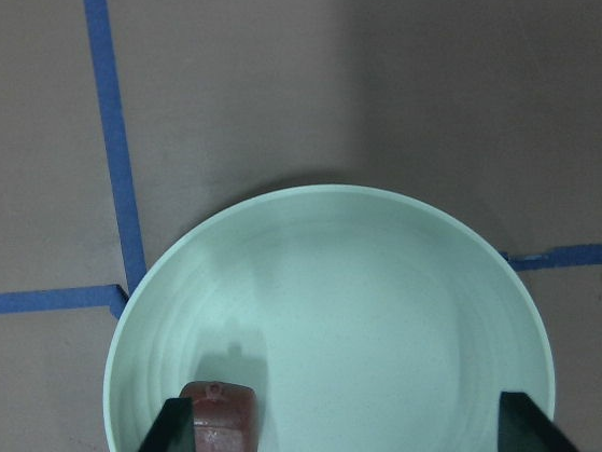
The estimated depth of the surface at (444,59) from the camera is 22.3 cm.
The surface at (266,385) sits 23.9 cm from the camera.
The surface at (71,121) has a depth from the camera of 22.5 cm.
